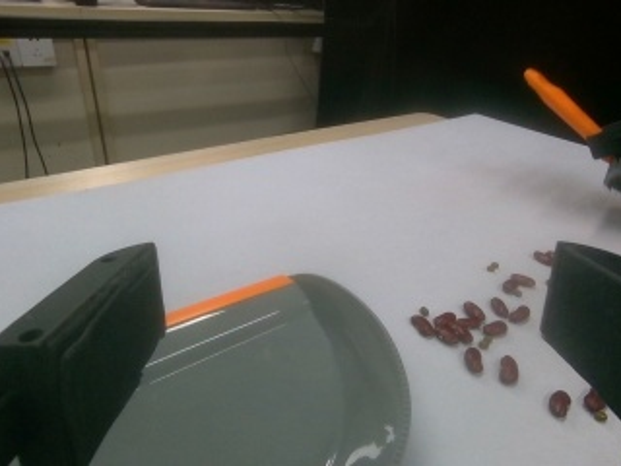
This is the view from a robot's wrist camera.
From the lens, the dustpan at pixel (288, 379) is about 20.2 cm away.
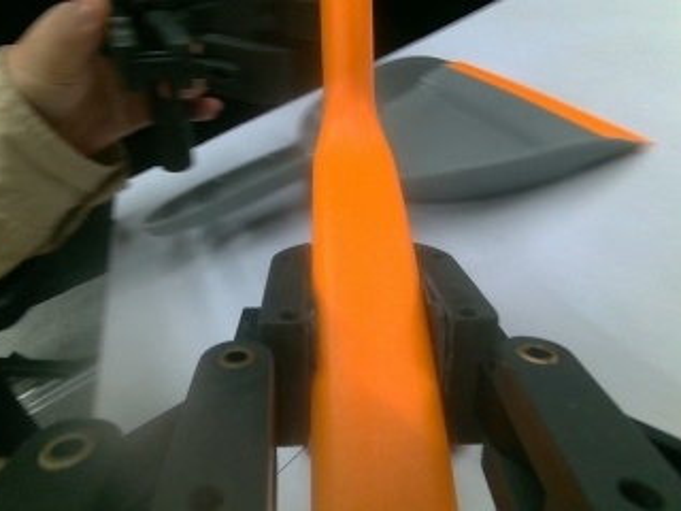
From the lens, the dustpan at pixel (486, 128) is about 28.4 cm away.
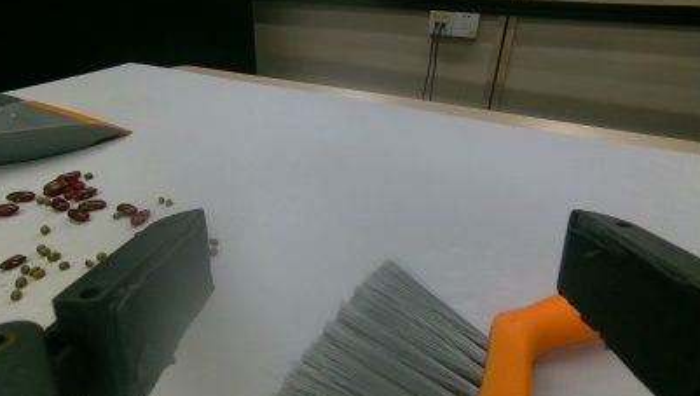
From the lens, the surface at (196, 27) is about 125.7 cm away.
